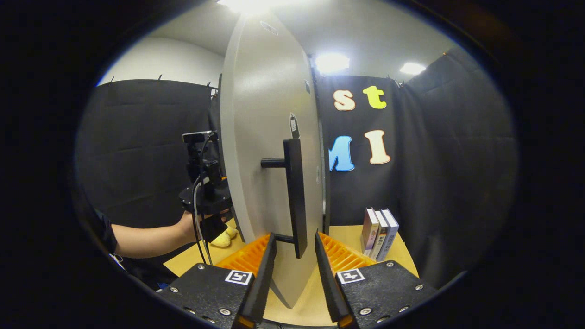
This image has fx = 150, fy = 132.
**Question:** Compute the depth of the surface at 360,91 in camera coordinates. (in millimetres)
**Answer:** 1021 millimetres

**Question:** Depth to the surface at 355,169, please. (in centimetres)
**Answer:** 96.3 centimetres

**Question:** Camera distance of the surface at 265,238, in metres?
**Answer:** 0.123 metres

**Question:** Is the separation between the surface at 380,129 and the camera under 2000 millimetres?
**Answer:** Yes

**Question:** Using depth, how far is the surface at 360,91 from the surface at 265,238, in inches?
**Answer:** 52.2 inches

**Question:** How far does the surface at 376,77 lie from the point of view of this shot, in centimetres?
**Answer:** 100.9 centimetres

